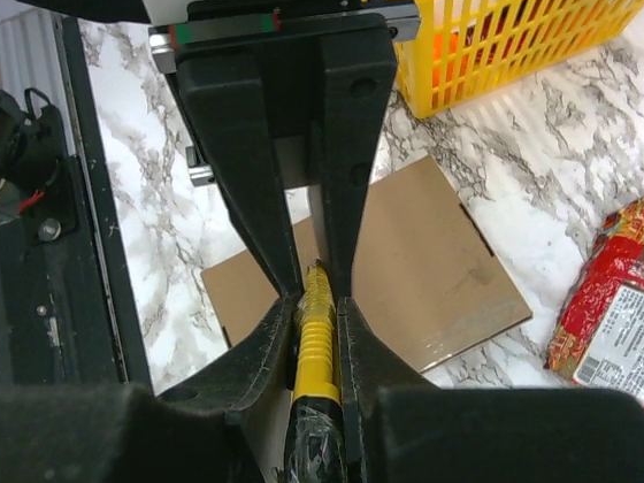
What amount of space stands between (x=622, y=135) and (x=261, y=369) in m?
0.542

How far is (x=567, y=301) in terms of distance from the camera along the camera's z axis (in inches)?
17.02

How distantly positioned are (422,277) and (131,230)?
36.2 centimetres

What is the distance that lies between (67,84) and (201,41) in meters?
0.641

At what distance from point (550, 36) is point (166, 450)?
51.8 centimetres

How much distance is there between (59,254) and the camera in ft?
1.878

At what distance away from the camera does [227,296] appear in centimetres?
44.4

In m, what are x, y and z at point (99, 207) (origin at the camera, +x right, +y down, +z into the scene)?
(-0.283, -0.043, 0.581)

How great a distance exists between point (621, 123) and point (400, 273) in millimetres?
311

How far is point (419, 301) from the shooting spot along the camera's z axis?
0.408 metres

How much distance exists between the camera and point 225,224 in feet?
1.770

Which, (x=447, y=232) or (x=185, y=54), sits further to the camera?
(x=447, y=232)

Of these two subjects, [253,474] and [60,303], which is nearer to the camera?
[253,474]

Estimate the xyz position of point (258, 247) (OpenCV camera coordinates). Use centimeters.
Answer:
(-2.3, 0.2, 16.3)

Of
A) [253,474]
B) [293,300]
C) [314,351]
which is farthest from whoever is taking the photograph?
[293,300]

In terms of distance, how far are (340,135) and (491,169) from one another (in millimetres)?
403

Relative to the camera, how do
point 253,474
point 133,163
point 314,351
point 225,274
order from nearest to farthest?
point 253,474 → point 314,351 → point 225,274 → point 133,163

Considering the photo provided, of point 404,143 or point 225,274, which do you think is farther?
point 404,143

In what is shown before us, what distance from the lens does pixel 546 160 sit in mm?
490

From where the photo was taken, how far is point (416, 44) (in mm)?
378

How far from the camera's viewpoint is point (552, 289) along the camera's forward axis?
450mm

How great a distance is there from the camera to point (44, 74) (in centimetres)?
66.6

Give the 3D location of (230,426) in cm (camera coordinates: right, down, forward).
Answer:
(-1.1, 2.3, 5.5)
